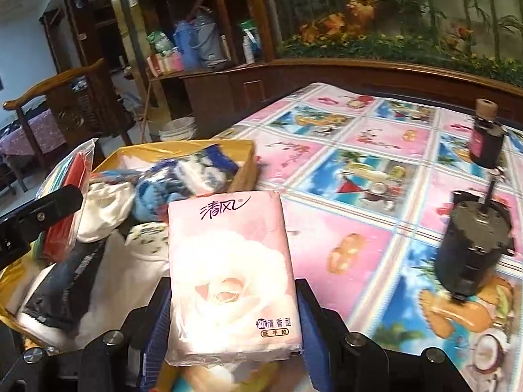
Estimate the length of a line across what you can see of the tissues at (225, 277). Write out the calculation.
Physical size ≈ 4.8 cm
Endpoints: (171, 281), (292, 274)
Size in pixels = √((292 − 171)² + (281 − 274)²) = 121 px
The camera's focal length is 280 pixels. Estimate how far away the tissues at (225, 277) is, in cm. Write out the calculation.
Depth = focal length × physical size ÷ size in pixels = 280 × 4.8 ÷ 121 = 11.1 cm
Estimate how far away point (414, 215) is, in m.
0.247
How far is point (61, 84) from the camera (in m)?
0.855
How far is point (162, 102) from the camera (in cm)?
213.7
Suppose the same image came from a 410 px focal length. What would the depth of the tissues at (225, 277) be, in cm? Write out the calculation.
Depth = focal length × physical size ÷ size in pixels = 410 × 4.8 ÷ 121 = 16.3 cm
